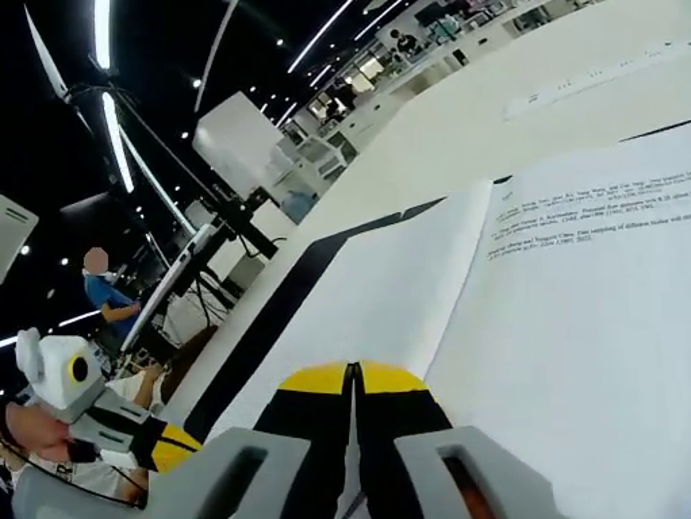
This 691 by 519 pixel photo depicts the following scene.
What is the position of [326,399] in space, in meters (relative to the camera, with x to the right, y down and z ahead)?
(-0.006, 0.044, 0.081)

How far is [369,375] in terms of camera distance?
9.9 centimetres

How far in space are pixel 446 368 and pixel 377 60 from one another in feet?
19.542

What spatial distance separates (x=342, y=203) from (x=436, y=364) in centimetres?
38.1

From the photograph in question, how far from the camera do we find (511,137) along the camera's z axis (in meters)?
0.214

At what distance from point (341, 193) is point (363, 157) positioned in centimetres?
17.1

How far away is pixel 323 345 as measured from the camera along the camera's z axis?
0.200 meters

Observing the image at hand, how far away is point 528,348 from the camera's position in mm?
87

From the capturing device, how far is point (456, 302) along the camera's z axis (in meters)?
0.133

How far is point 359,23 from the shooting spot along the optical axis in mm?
4343

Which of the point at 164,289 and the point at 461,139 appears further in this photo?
the point at 164,289

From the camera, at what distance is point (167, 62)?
2.379 metres

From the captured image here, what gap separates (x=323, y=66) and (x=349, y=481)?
20.149ft

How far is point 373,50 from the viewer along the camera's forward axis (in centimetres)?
449.6

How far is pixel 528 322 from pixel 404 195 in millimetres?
228

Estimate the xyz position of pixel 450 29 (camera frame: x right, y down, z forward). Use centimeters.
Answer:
(197.0, -423.6, 375.2)

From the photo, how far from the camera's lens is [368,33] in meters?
4.468

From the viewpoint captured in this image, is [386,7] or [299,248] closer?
[299,248]

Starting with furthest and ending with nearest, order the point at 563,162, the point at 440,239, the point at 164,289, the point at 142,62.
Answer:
the point at 142,62
the point at 164,289
the point at 440,239
the point at 563,162

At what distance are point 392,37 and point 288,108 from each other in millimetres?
2589

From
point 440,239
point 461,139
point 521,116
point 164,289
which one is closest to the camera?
point 440,239

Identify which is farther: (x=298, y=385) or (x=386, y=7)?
(x=386, y=7)

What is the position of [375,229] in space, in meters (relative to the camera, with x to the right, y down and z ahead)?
(0.031, -0.031, 0.294)
